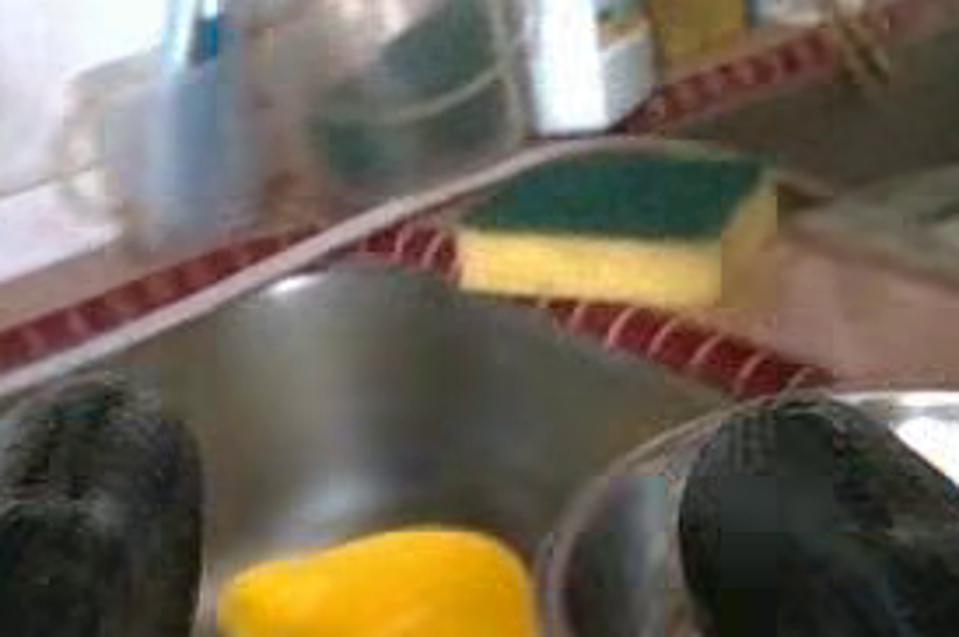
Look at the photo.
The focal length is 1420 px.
Which side of the image centre is crowded by the sponge, right or left? right
Which half of the photo would a careless crop have to discard to lose the sponge, left or right? right
